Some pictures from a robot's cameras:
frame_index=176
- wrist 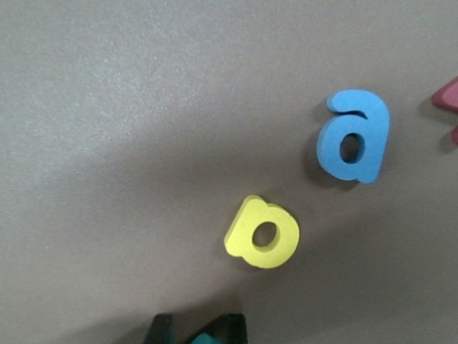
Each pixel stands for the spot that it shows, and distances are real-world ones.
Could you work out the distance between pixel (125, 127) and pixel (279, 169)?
Approximately 0.061 m
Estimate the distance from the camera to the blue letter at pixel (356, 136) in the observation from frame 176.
Approximately 0.152 m
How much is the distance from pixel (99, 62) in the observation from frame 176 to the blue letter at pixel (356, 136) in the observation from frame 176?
Approximately 0.102 m
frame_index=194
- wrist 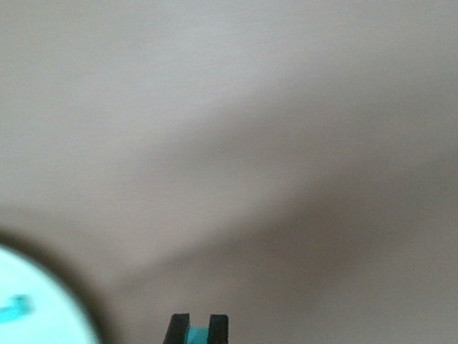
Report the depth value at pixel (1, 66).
Approximately 0.237 m
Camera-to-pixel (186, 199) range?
Approximately 0.250 m
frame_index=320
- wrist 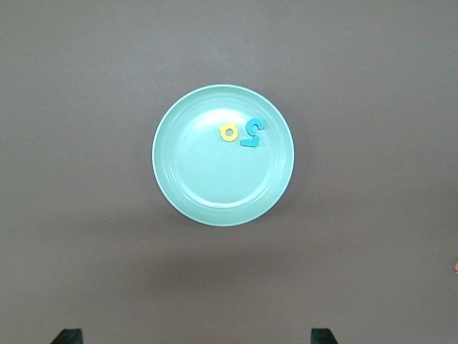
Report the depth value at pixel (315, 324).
Approximately 0.603 m
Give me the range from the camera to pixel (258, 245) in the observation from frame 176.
Approximately 0.155 m
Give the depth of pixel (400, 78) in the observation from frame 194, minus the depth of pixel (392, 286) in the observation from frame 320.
-0.372 m
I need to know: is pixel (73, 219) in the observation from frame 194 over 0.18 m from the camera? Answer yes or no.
Yes
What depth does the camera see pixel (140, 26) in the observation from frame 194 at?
Approximately 0.230 m
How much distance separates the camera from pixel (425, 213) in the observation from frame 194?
Approximately 0.247 m
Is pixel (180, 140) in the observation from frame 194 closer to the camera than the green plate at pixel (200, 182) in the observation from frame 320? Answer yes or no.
Yes
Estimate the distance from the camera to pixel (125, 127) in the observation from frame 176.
Approximately 0.146 m
